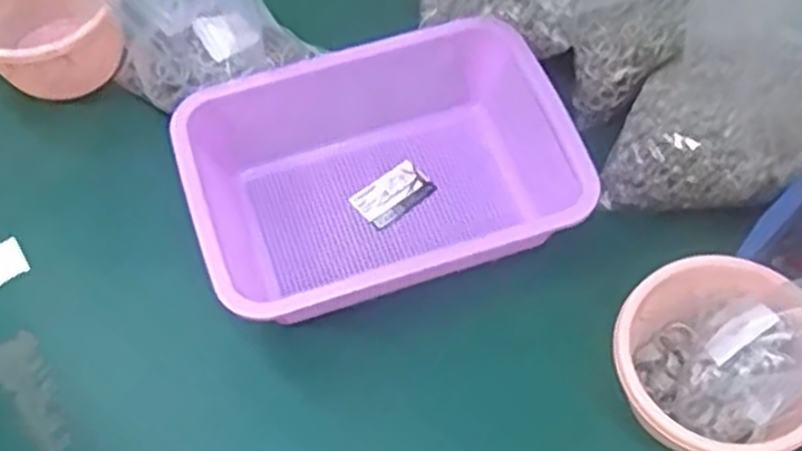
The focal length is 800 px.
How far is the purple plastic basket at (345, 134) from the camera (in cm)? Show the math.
Opposite edges: (192, 225), (566, 110)
Real size ~ 32.5 cm
Apparent size = sqrt((566 - 192)**2 + (225 - 110)**2) = 391 px
Depth = focal length * real size / apparent size = 800 * 32.5 / 391 = 66.5 cm
